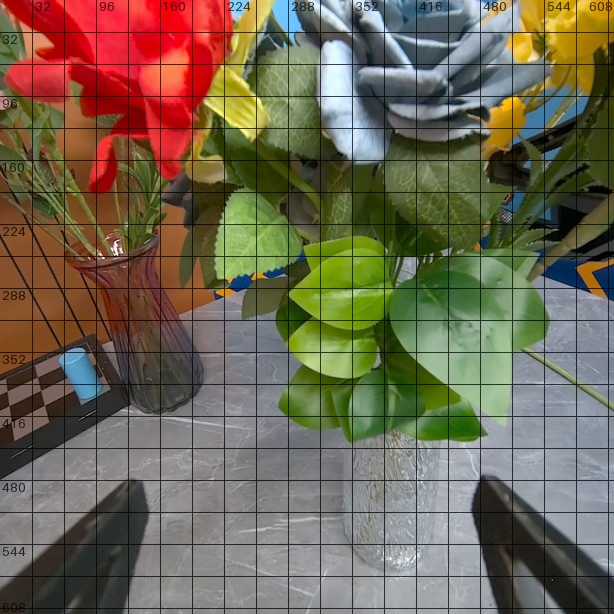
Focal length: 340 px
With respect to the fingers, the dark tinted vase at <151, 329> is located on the left.
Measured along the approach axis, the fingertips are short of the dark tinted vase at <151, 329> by 30.2 cm.
